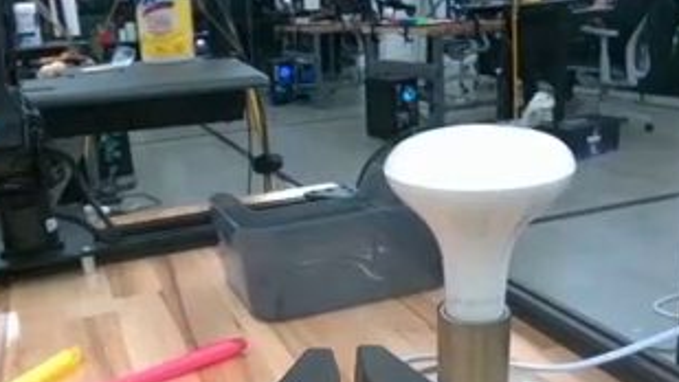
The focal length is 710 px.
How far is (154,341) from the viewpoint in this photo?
54.6 cm

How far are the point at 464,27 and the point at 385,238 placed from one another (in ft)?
14.939

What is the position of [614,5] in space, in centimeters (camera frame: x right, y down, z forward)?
(173.1, -116.6, 478.8)

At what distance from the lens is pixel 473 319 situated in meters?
0.385

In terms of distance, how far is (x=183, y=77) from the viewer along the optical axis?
108.9 centimetres

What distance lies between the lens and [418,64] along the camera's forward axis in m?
5.376

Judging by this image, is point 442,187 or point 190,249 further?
point 190,249

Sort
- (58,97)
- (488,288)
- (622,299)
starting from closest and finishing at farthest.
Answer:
(488,288) < (58,97) < (622,299)

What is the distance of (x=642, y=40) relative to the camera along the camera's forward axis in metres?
4.988

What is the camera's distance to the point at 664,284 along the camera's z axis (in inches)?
108.64

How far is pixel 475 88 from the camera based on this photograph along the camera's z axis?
5605 mm

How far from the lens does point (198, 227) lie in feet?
2.592

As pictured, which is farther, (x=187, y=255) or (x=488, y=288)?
(x=187, y=255)

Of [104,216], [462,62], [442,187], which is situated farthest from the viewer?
[462,62]

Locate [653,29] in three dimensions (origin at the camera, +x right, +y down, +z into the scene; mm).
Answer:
(2049, -1046, 4954)

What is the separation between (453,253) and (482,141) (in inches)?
2.32

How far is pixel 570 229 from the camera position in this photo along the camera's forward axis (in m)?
3.398

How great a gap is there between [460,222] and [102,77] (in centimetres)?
93.8

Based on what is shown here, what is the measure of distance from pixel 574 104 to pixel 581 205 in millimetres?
1882

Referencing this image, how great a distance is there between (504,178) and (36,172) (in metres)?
0.519

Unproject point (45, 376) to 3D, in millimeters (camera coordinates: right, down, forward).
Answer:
(-212, 133, 485)

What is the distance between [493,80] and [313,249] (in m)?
5.178

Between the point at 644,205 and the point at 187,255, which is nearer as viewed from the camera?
the point at 187,255
